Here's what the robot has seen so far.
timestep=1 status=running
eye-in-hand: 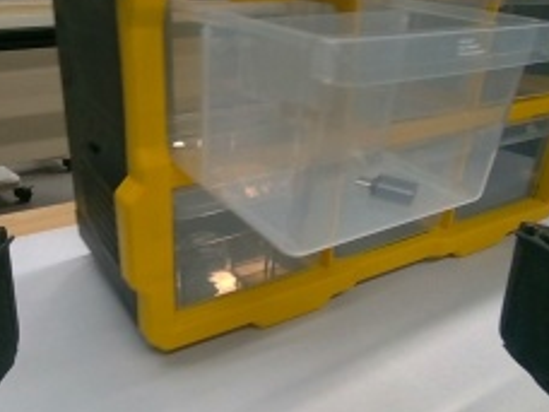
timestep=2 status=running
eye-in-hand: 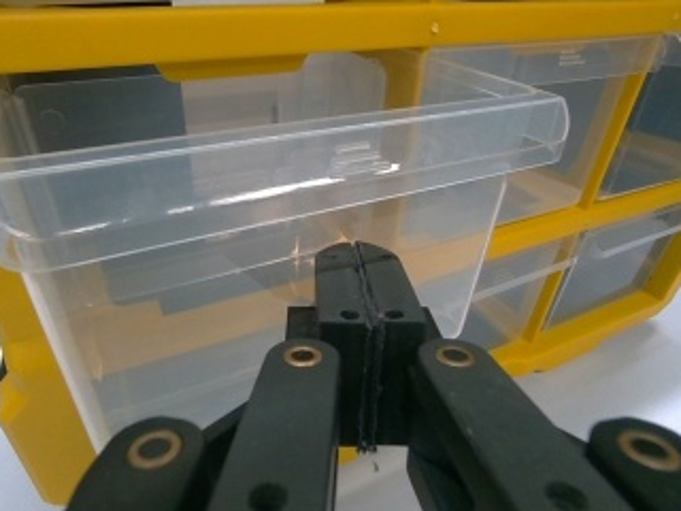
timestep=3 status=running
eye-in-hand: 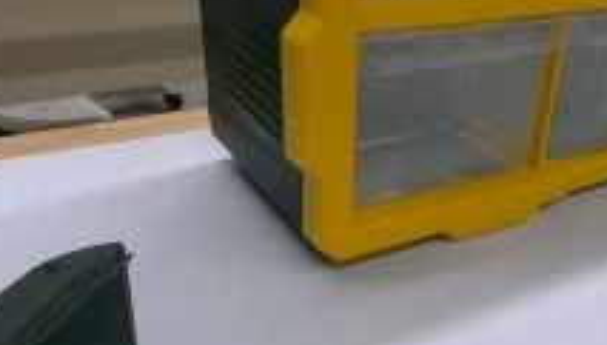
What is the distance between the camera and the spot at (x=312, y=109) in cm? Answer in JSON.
{"value_cm": 23.9}
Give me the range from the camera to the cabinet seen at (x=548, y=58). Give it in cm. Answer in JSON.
{"value_cm": 30.1}
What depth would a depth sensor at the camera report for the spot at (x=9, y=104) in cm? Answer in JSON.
{"value_cm": 135.1}
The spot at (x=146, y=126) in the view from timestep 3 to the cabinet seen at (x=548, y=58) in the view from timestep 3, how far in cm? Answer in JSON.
{"value_cm": 31.6}
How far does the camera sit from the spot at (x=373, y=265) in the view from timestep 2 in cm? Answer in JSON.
{"value_cm": 11.0}
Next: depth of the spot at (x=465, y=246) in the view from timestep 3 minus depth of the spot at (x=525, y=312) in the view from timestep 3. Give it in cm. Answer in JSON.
{"value_cm": 4.8}
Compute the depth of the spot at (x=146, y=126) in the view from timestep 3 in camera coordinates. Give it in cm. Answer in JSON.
{"value_cm": 50.3}
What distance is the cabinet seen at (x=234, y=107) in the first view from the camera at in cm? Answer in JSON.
{"value_cm": 21.0}
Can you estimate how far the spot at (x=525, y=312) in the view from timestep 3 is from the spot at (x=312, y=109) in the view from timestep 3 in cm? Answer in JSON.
{"value_cm": 12.5}
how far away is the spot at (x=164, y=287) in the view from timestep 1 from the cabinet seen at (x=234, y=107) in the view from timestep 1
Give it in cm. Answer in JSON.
{"value_cm": 11.8}
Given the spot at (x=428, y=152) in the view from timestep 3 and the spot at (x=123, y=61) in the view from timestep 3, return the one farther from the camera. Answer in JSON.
{"value": "spot at (x=123, y=61) in the view from timestep 3"}
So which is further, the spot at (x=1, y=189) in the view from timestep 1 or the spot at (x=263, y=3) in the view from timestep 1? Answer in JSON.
{"value": "spot at (x=1, y=189) in the view from timestep 1"}
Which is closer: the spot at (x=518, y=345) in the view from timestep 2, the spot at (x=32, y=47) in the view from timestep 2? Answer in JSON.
{"value": "spot at (x=32, y=47) in the view from timestep 2"}
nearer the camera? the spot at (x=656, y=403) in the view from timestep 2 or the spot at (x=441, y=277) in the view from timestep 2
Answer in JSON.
{"value": "spot at (x=441, y=277) in the view from timestep 2"}
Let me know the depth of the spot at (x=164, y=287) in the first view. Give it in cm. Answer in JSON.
{"value_cm": 28.0}
